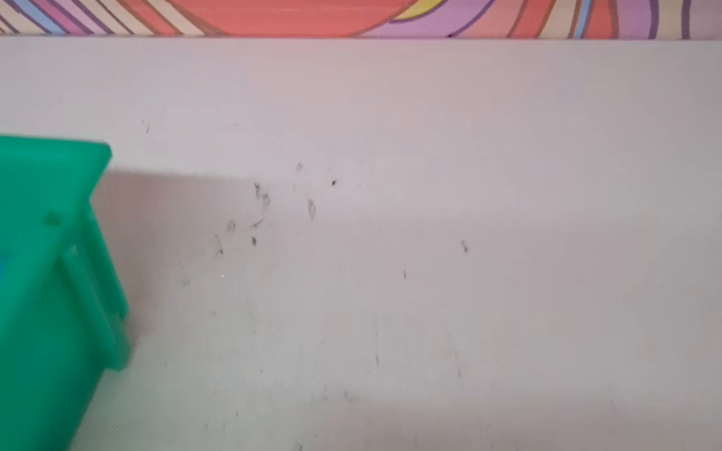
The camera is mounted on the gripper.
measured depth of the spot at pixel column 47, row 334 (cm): 15.0
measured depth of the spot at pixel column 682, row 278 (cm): 25.8
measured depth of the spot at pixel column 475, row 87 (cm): 35.1
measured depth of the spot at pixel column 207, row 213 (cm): 26.5
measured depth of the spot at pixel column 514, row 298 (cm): 24.4
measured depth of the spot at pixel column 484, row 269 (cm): 25.3
